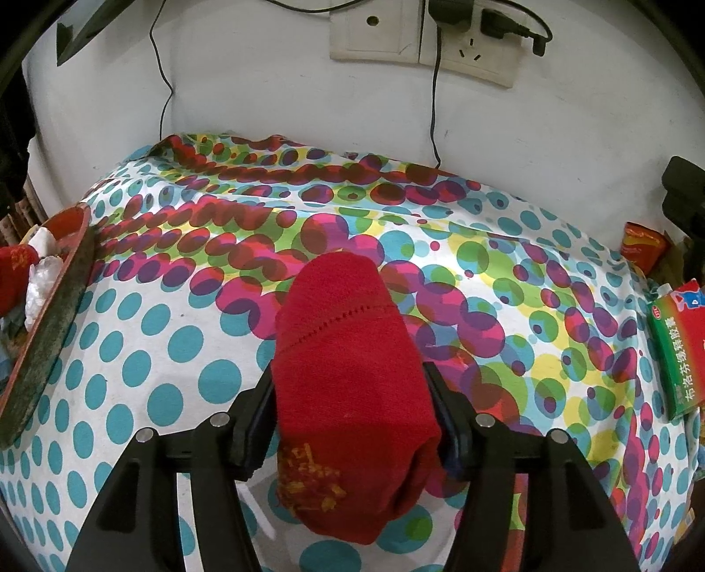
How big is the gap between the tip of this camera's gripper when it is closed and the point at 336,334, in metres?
0.050

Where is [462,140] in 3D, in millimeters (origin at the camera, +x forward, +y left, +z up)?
(210, -105, 151)

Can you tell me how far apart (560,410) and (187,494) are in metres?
0.193

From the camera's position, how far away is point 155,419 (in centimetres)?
10.2

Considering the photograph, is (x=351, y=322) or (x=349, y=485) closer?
(x=349, y=485)

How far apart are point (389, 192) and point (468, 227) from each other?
0.248 feet

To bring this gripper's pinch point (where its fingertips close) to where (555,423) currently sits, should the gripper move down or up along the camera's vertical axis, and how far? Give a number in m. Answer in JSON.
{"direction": "down", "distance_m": 0.030}

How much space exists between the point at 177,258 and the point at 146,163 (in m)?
0.237

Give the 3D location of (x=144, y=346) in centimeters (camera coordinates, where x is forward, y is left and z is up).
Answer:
(12.8, 12.6, -2.9)

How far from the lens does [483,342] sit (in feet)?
0.444

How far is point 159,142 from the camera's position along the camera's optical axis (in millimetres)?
263

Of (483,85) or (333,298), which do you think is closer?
(333,298)

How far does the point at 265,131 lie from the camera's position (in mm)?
268

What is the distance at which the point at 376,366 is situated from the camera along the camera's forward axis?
80 mm

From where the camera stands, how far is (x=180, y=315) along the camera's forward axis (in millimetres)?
143

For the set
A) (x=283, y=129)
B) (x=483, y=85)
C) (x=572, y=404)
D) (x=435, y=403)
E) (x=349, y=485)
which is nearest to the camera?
(x=349, y=485)

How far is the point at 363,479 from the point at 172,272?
18.2 cm

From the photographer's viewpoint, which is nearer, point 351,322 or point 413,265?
point 351,322

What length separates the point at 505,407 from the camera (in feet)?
0.366

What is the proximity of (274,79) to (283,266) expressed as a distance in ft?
0.738

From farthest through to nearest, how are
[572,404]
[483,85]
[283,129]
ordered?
[283,129], [483,85], [572,404]

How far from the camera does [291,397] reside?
79 mm

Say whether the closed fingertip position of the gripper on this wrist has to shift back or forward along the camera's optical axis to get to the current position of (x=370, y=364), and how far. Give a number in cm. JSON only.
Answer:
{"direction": "back", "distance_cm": 4.9}

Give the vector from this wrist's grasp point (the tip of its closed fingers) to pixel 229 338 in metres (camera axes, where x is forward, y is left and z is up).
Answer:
(0.006, 0.067, 0.015)

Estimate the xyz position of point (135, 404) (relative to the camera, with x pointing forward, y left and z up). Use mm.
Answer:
(105, 119, -58)

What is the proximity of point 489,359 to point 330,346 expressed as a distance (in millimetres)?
93

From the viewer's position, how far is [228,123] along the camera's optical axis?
27.0 centimetres
